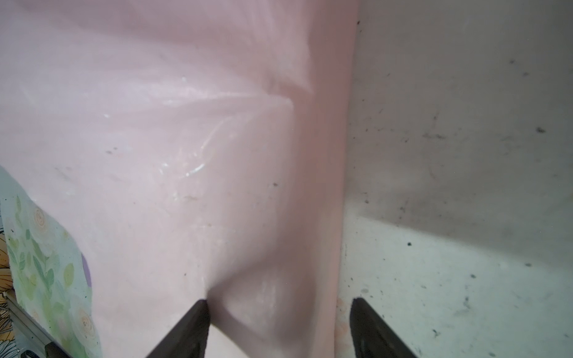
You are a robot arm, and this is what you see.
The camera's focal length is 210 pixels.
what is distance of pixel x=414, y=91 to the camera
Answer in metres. 0.119
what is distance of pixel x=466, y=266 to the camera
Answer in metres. 0.116
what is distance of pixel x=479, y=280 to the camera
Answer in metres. 0.115
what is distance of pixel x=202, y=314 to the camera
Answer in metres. 0.082
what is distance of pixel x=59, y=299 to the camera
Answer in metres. 0.340
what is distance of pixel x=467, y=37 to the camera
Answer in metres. 0.109
